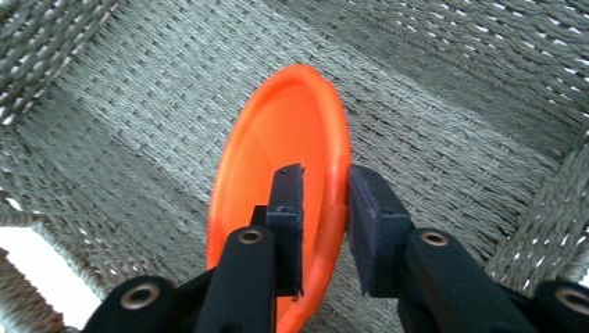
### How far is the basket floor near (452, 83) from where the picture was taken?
8.6 inches

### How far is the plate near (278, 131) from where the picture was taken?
7.5 inches

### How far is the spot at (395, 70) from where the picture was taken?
9.0 inches

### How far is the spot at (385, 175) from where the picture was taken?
8.5 inches

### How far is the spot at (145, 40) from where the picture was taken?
10.7 inches

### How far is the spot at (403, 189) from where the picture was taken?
8.3 inches

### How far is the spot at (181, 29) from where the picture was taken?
10.6 inches

